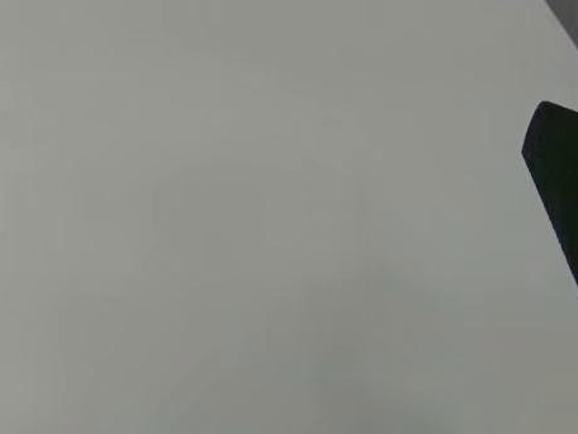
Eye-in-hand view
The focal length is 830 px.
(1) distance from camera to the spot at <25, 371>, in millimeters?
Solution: 253
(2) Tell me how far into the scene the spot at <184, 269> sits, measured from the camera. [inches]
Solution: 11.5
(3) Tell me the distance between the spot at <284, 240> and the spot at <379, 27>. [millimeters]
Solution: 166
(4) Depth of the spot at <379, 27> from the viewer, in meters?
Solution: 0.430
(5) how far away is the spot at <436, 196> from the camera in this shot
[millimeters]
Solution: 342
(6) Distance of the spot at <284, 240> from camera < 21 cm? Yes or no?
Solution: No.
